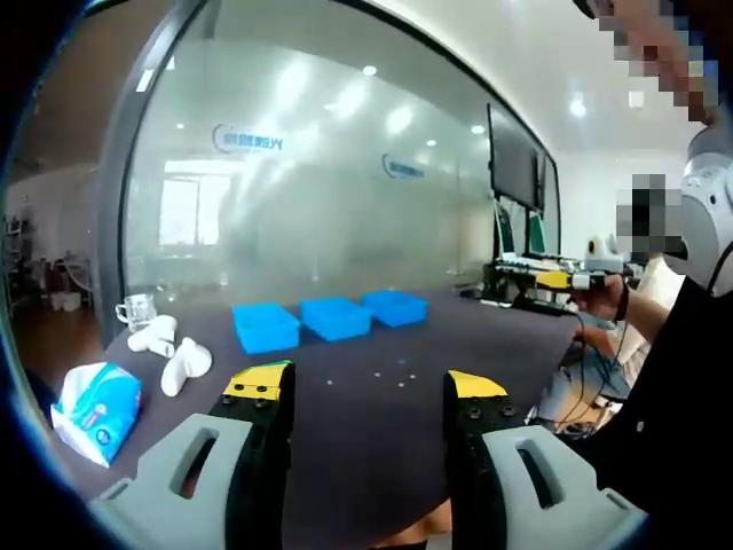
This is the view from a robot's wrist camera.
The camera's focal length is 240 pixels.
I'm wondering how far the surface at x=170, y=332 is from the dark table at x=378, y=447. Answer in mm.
about 452 millimetres
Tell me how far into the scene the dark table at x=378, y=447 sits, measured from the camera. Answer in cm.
about 20.0 centimetres
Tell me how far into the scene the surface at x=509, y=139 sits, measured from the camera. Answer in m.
about 0.829 metres
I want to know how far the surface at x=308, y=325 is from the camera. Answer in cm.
about 55.8 centimetres
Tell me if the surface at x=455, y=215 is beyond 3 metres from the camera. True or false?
false
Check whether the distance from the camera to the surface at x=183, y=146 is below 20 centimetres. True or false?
false
